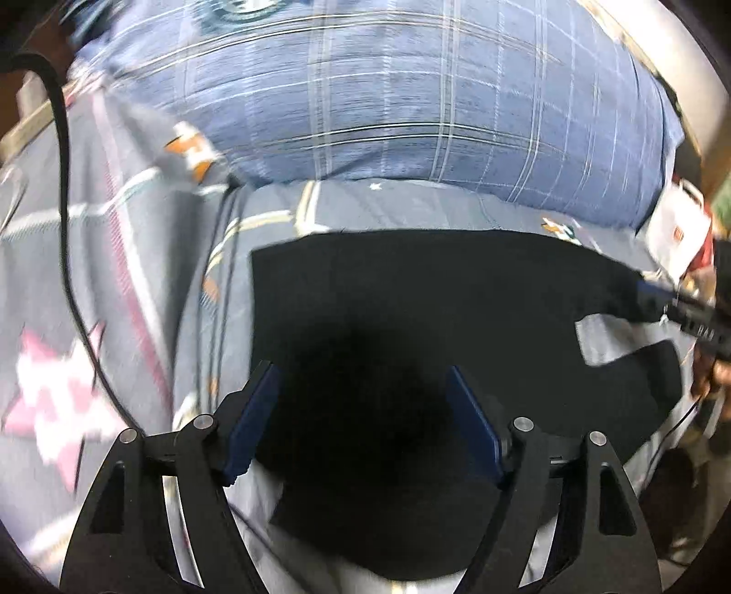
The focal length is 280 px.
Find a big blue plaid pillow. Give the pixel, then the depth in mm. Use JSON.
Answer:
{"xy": [411, 91], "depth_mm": 266}

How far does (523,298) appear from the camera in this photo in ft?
0.73

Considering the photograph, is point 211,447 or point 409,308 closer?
point 211,447

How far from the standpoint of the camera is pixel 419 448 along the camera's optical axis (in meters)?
0.15

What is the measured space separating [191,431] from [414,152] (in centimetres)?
36.4

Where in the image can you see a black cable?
(63,206)

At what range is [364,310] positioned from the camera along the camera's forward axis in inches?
8.00

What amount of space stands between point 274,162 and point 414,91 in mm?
192

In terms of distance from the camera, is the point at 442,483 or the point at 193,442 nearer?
the point at 193,442

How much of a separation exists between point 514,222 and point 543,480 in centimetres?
35.4

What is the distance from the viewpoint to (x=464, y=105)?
0.28 metres

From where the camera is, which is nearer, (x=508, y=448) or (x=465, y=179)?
(x=508, y=448)

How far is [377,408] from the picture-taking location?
0.17 meters

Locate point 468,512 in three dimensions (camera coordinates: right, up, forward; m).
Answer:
(0.065, -0.130, 0.127)

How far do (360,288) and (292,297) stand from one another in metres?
0.05

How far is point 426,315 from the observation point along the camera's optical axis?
0.672ft

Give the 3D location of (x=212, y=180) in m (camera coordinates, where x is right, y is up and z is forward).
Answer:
(-0.174, 0.138, 0.274)

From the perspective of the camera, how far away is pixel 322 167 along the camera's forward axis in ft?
1.07

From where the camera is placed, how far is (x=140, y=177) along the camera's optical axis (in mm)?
154

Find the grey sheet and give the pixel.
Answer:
(91, 274)
